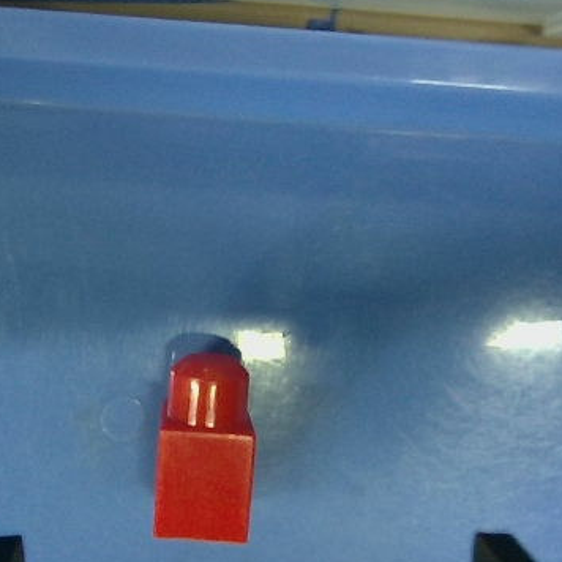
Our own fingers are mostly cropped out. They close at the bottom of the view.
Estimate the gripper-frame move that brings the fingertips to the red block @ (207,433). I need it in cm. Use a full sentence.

The fingertips need to go 0.9 cm left, 0.3 cm up and 7.0 cm forward.

